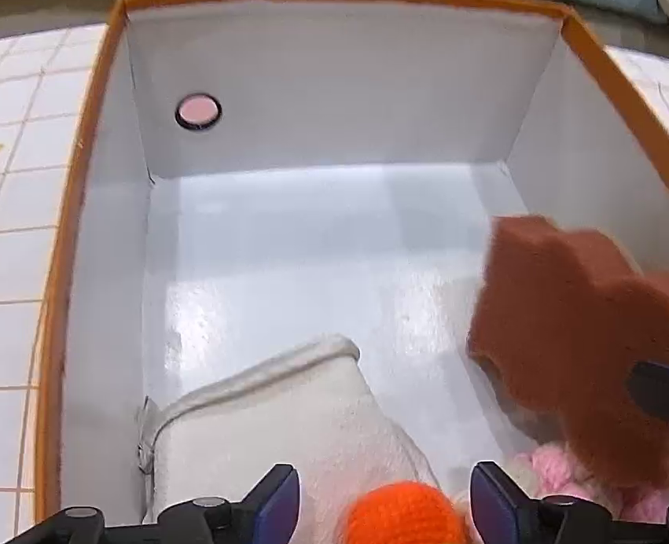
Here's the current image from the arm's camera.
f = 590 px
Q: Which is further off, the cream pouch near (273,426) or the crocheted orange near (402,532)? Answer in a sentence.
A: Comparing the cream pouch near (273,426) with the crocheted orange near (402,532), the object at greater depth is the cream pouch.
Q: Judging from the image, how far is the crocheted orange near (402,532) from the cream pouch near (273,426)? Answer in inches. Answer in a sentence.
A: The real-world distance between the crocheted orange near (402,532) and the cream pouch near (273,426) is approximately 2.5in.
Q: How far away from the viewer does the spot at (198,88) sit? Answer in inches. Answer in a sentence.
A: Relative to the camera, the spot at (198,88) sits at a depth of 10.5in.
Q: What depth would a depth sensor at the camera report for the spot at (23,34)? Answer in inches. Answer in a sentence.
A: Along the camera's viewing axis, the spot at (23,34) is 16.8in out.
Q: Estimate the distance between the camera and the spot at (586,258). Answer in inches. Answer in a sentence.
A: The picture puts the spot at (586,258) at a depth of 7.4in.
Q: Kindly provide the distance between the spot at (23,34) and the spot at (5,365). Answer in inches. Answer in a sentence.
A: The real-world distance between the spot at (23,34) and the spot at (5,365) is approximately 13.1in.
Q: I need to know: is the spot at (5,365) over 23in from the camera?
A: no
